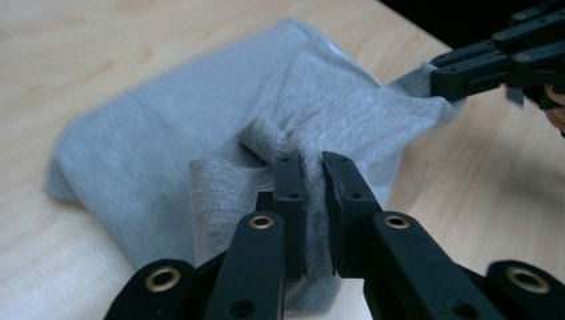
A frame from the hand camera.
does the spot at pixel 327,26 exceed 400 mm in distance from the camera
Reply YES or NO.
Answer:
NO
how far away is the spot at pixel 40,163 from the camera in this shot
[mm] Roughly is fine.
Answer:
165
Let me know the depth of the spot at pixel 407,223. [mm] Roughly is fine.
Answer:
69
